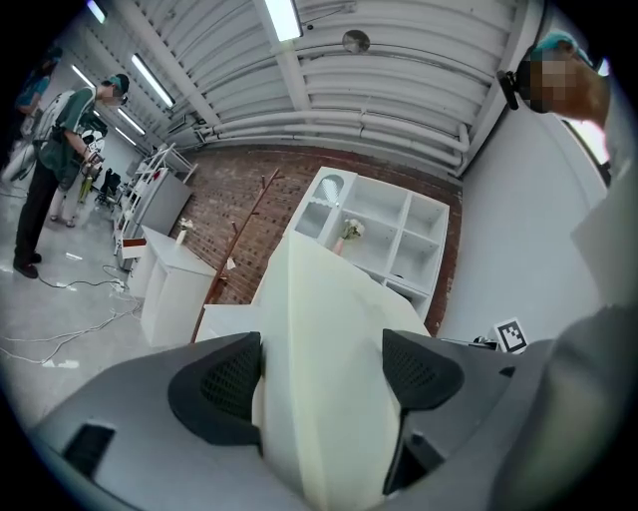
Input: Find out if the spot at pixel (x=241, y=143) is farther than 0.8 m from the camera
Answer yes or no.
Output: Yes
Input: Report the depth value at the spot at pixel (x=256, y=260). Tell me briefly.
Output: Roughly 1.37 m from the viewpoint.
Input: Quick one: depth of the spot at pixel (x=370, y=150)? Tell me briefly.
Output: The depth is 1.44 m.
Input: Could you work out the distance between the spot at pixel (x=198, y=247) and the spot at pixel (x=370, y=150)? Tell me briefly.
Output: Best guess: 2.34 m.
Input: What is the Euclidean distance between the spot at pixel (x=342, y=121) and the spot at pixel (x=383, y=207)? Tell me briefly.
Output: The distance is about 1.00 m.
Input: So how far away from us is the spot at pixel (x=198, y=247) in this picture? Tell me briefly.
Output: That's 1.59 m.
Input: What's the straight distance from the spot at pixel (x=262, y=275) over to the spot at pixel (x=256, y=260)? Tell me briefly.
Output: About 0.17 m, straight-line.
